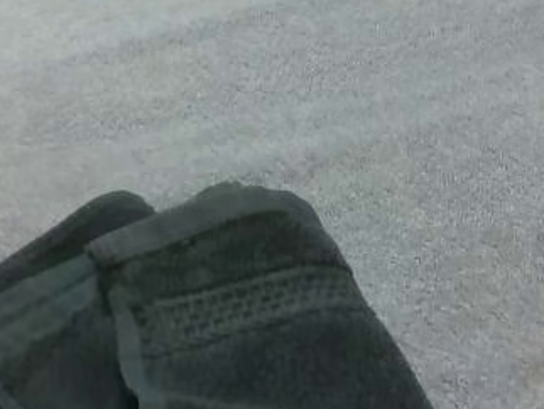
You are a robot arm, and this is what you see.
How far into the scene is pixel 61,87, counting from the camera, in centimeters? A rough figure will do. I'd estimate 64 centimeters.
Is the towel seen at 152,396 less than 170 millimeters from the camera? No.
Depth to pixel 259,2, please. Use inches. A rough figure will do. Roughly 26 inches.
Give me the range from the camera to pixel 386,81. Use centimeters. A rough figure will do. Its depth is about 58 centimeters.
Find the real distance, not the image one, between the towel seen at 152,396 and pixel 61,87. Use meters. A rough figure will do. About 0.29 meters.
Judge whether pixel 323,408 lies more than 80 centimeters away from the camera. No.
